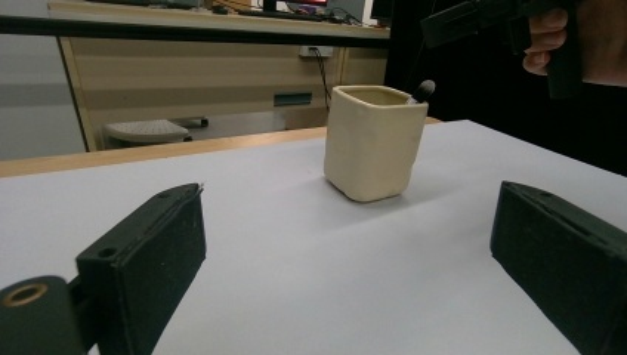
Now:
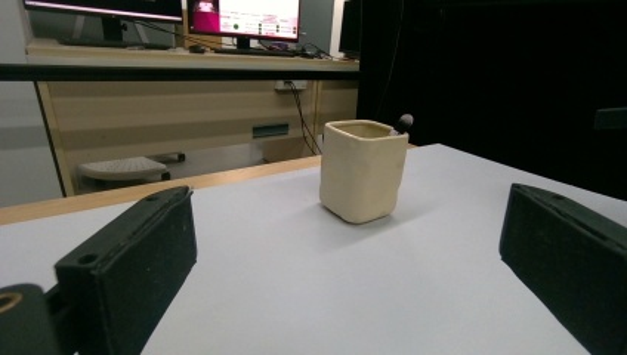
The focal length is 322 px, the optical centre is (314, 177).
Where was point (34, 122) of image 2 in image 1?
[58, 79]
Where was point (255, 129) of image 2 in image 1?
[276, 97]
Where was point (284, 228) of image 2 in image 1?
[281, 201]
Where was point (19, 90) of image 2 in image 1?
[43, 47]
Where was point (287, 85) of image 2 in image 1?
[312, 51]
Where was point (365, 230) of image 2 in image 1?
[371, 209]
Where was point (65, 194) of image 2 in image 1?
[89, 150]
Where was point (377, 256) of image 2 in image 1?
[379, 240]
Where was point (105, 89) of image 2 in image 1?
[127, 48]
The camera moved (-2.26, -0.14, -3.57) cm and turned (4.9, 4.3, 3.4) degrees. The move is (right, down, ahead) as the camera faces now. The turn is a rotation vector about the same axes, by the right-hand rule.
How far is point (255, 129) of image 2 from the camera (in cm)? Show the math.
In image 1: (276, 97)
Lens distortion: small
With the camera's turn undone = (276, 97) rotated by (-4.9, -4.3, -3.4) degrees = (248, 128)
Parallax in x = 248 − 255 = -7 px, too small to triangulate
Estimated depth ≈ 162.4 cm
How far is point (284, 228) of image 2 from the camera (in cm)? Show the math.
In image 1: (281, 201)
Lens distortion: small
With the camera's turn undone = (281, 201) rotated by (-4.9, -4.3, -3.4) degrees = (258, 232)
Parallax in x = 258 − 284 = -26 px
Pixels from centre = 258 − 314 = -56 px
Depth = (focal length × move right − pixels from centre × move ahead) ÷ parallax = (322 × (-2.26) − (-56) × (-3.57)) ÷ (-26) = (-727.72 − 199.92) ÷ (-26) = -927.64 ÷ (-26) = 35.7 cm
